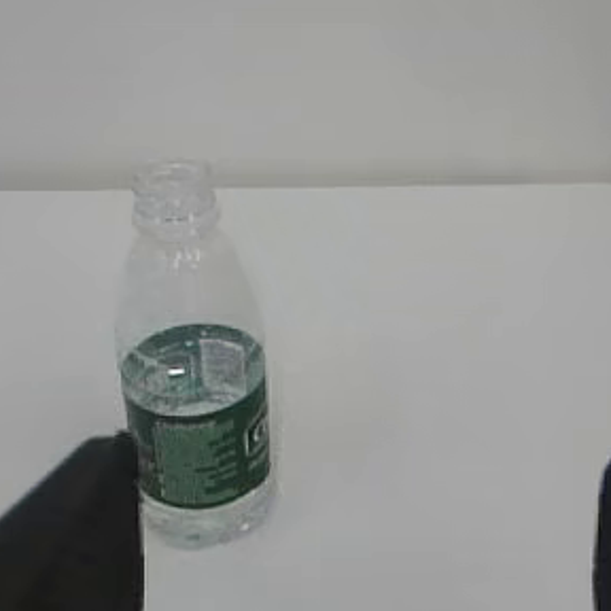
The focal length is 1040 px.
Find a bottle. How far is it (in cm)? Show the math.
Pixel: (187, 323)
Opposite edges: (117, 360), (263, 348)
Size in the image = √((263 - 117)² + (360 - 348)²) = 146 px
True size ≈ 5.7 cm
Distance = focal length × true size / size in the image = 1040 × 5.7 / 146 = 40.6 cm
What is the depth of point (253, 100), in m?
0.680
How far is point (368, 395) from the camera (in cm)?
53.6
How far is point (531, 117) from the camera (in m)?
0.692
